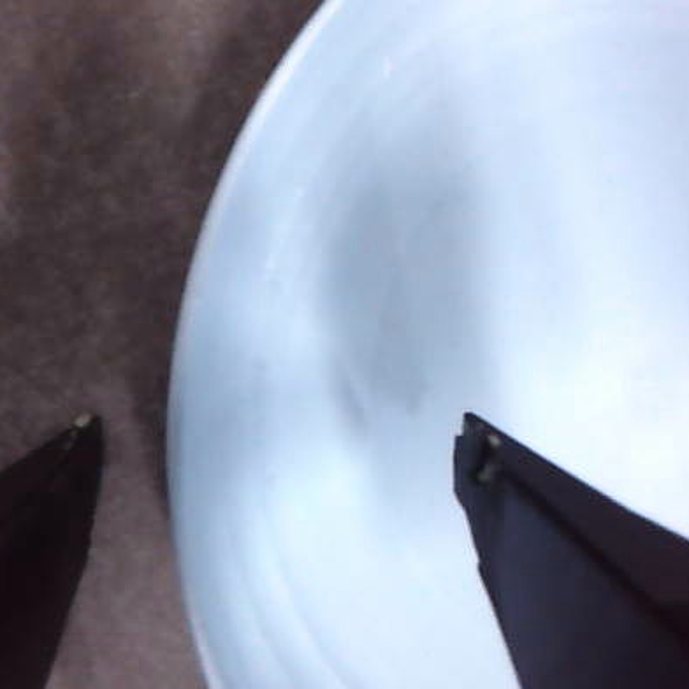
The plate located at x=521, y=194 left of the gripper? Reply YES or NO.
NO.
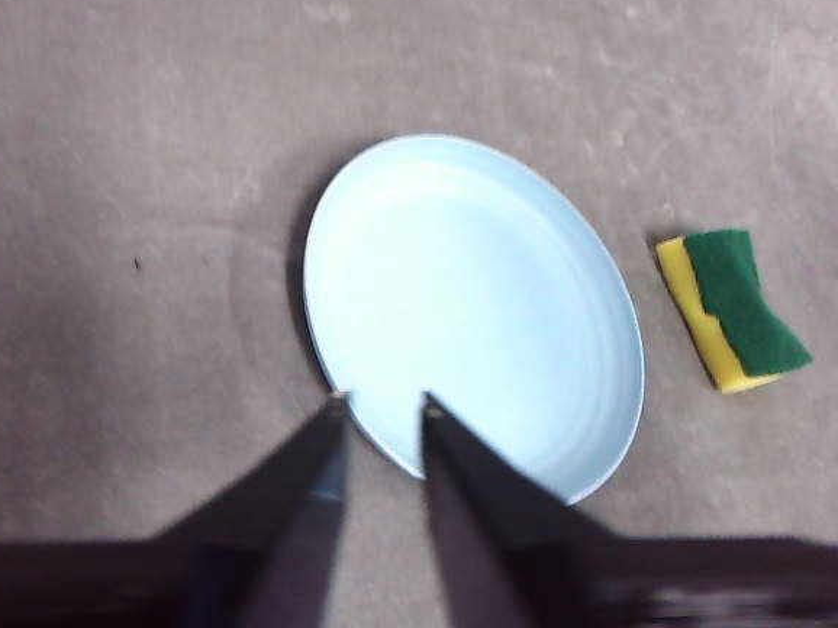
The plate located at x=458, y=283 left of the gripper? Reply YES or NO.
NO.
